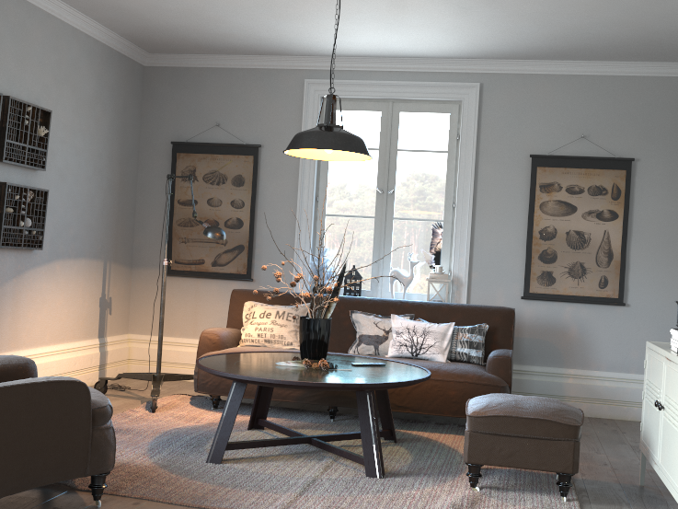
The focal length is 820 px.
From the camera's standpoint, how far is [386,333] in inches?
225

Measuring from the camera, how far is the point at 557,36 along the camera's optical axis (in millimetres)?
5643

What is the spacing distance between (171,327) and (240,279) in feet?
2.46

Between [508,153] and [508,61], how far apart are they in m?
0.72

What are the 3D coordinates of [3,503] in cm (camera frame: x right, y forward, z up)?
(-138, 341, -102)

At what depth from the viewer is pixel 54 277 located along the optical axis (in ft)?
19.5

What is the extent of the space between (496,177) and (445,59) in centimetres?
102

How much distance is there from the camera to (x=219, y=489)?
371 cm

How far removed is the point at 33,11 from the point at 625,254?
14.9ft

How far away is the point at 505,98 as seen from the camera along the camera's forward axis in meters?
6.43

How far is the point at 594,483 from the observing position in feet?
13.7

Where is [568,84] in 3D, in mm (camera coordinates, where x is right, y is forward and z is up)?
(1793, 6324, 1332)

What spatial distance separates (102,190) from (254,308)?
1599 millimetres

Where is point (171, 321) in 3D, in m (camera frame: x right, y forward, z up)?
(-1.42, 6.99, -0.57)

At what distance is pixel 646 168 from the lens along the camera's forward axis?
618 centimetres

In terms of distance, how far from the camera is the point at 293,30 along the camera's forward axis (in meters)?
6.00

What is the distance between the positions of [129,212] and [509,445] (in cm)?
427

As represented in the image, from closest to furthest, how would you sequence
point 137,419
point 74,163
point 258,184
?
point 137,419 < point 74,163 < point 258,184

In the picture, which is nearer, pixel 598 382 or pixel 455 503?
pixel 455 503

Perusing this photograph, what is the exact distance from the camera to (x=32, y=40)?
5536mm

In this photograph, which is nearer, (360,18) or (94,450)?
(94,450)

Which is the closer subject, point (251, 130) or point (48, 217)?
point (48, 217)

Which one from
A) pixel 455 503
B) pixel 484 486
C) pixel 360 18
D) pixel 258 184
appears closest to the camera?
pixel 455 503
